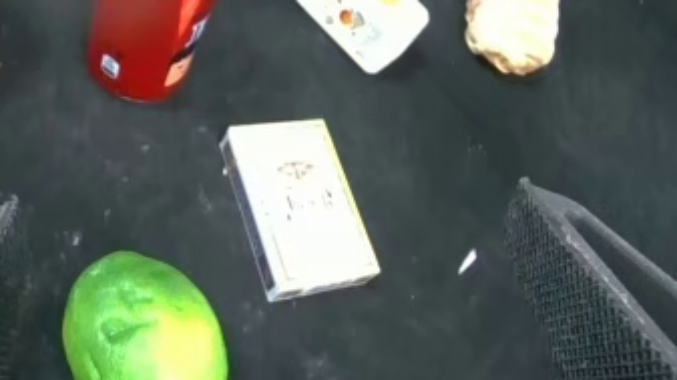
camera depth of the spot at column 354, row 332 - 35.2 cm
point-to-point distance the spot at column 252, row 224–the spot at column 442, row 350 - 13.0 cm
distance from camera to the spot at column 274, row 187 - 35.1 cm
the spot at column 155, row 302 depth value - 24.8 cm
camera proximity the spot at column 103, row 198 vs the spot at column 442, row 350 - the spot at column 103, row 198
